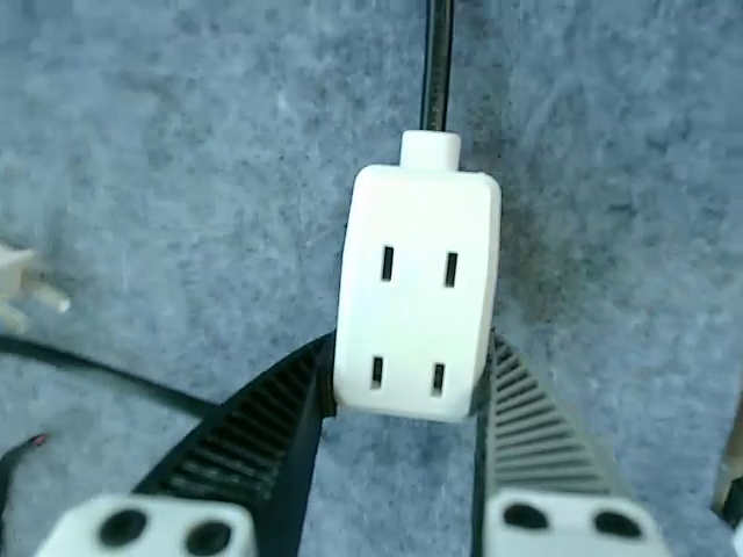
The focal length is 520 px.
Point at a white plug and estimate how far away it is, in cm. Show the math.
Pixel: (419, 273)
Opposite edges: (401, 416), (435, 132)
Size in the image = √((435 - 401)² + (416 - 132)²) = 286 px
Actual size ≈ 6.0 cm
Depth = focal length · actual size / size in the image = 520 · 6.0 / 286 = 10.9 cm
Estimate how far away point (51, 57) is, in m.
0.135
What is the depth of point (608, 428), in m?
0.145
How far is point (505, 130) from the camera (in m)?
0.120
